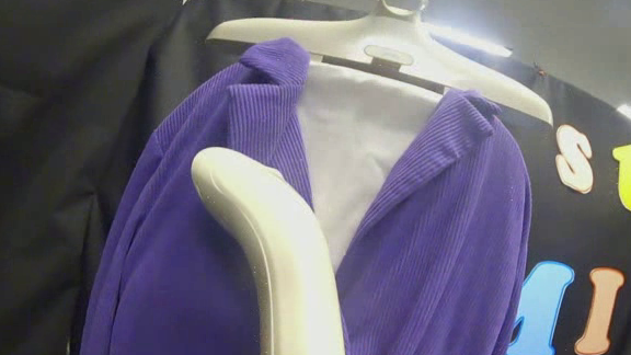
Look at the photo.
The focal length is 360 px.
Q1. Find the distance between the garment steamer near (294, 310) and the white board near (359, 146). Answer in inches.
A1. 8.5 inches

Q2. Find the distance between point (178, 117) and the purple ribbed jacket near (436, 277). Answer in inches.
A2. 11.2 inches

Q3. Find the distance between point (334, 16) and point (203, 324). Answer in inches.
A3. 39.5 inches

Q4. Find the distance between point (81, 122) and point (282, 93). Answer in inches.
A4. 28.4 inches

